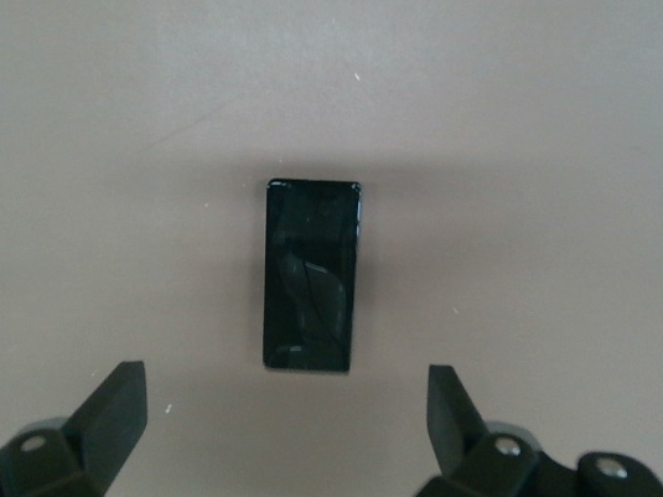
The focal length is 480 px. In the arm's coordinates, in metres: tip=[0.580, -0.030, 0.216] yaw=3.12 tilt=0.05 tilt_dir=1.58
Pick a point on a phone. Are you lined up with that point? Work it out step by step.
Phone: at (312, 215)
Going straight down, the gripper lands at: (305, 235)
Gap right in the picture: about 0.006 m
Gap up in the picture: about 0.016 m
Picture right, in the arm's axes = (cos(yaw), sin(yaw)) = (cos(3.12), sin(3.12)) = (-1.000, 0.022)
Picture up, in the arm's axes = (-sin(yaw), cos(yaw)) = (-0.022, -1.000)
Move = gap right * picture right + gap up * picture up = 0.006 * (-1.000, 0.022) + 0.016 * (-0.022, -1.000) = (-0.006, -0.016) m
New position = tip + move = (0.580, -0.030) + (-0.006, -0.016) = (0.574, -0.046) m
Length of the move = sqrt((-0.006)^2 + (-0.016)^2) = 0.017 m
Lined up (within 0.02 m)? 0.017 < 0.02, so yes
